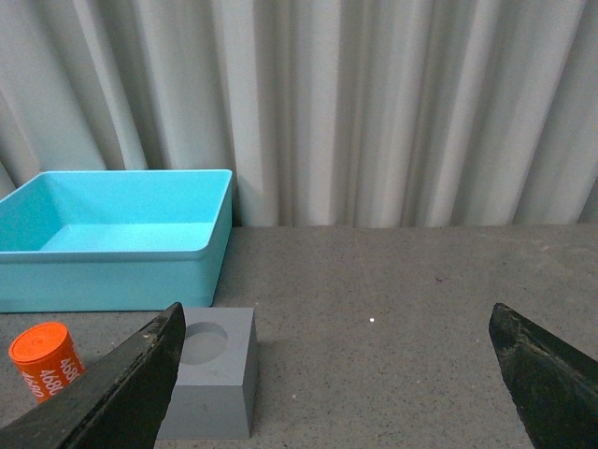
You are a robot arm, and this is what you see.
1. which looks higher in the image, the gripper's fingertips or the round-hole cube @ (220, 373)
The gripper's fingertips
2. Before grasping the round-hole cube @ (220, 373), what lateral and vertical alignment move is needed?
Left: 74 mm and down: 186 mm
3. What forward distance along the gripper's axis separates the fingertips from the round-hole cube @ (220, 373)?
Around 128 mm
